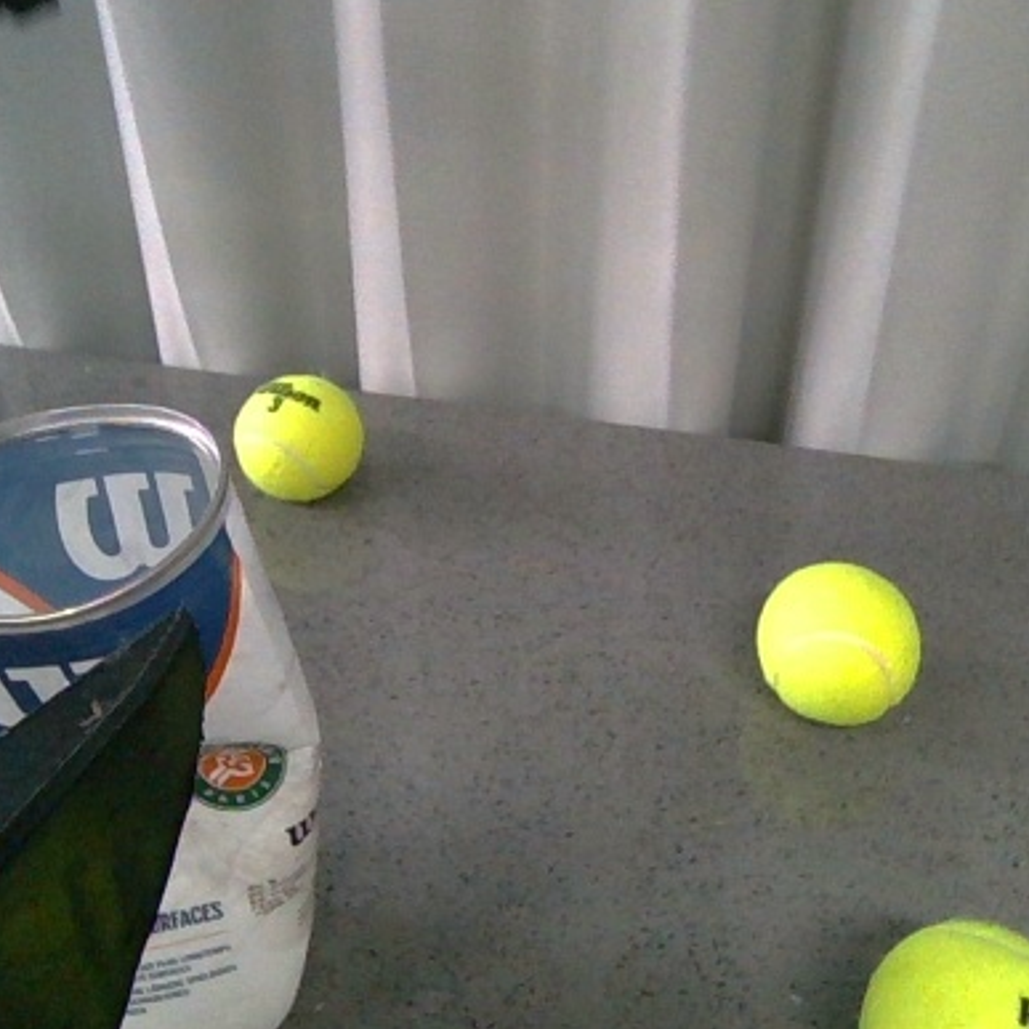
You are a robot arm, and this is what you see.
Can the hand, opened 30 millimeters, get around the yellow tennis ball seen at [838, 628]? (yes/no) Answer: No.
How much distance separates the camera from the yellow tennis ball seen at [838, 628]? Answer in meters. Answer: 0.430 meters.
